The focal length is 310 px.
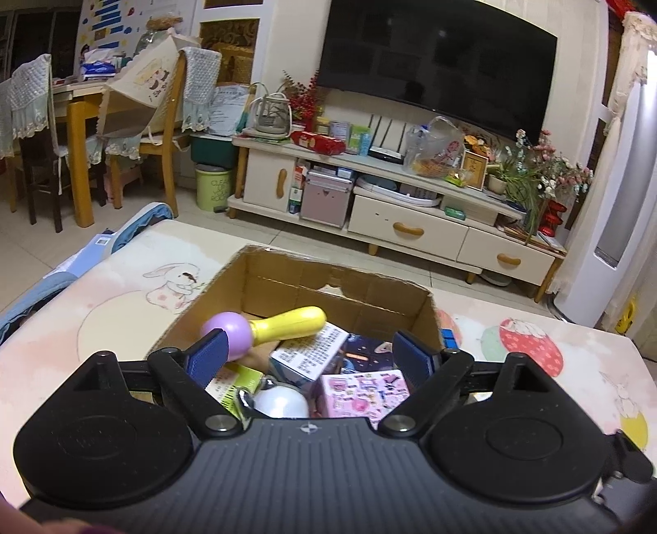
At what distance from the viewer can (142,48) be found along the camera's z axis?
48.58 inches

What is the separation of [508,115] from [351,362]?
1493 millimetres

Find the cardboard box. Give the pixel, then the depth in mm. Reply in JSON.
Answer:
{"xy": [425, 306], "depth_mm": 288}

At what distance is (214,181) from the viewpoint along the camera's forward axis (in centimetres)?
146.4

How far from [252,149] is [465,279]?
1.182m

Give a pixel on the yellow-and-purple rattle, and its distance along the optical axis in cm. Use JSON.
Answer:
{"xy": [267, 327], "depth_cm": 23.6}

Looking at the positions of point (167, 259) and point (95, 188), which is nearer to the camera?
point (167, 259)

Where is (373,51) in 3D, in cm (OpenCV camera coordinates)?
(28.9, -99.0, 118.4)

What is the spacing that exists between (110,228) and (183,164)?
592 mm

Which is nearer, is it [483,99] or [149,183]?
[483,99]

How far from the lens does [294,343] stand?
0.249 meters

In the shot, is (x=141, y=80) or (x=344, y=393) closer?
(x=344, y=393)

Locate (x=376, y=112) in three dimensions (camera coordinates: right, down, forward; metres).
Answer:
(0.315, -0.730, 1.368)

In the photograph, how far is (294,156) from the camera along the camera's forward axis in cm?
128.7

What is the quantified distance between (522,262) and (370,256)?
2.485 ft

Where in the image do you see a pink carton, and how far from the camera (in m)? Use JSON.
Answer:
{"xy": [364, 392], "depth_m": 0.202}

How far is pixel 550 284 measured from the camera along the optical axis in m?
1.209

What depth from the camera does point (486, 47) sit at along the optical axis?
3.319 feet

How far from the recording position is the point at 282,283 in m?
0.333

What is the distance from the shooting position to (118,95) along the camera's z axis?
0.979 meters
